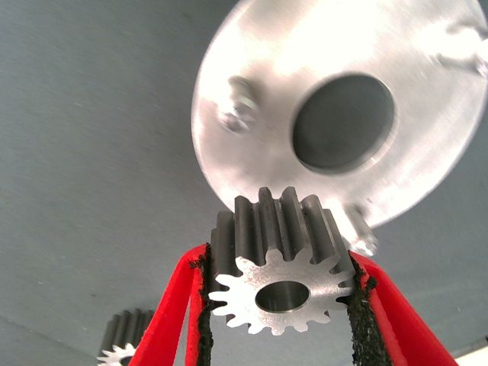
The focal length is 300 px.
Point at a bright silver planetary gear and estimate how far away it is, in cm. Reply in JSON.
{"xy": [282, 261], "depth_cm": 7.3}
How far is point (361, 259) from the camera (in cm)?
8.2
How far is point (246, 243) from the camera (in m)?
0.076
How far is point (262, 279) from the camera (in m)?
0.076
